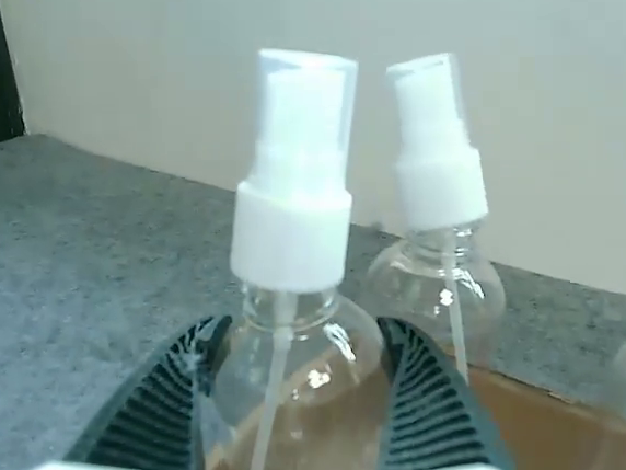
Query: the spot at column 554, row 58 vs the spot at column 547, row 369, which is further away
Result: spot at column 554, row 58
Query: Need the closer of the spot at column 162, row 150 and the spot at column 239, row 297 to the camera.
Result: spot at column 239, row 297
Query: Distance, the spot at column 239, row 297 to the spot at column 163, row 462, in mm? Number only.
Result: 208
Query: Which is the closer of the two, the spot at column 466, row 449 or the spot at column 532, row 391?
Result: spot at column 466, row 449
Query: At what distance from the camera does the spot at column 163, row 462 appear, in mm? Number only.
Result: 81
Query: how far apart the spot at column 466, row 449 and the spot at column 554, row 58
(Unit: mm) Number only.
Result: 263
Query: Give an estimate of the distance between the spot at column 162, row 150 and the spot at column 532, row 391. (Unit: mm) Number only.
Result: 402
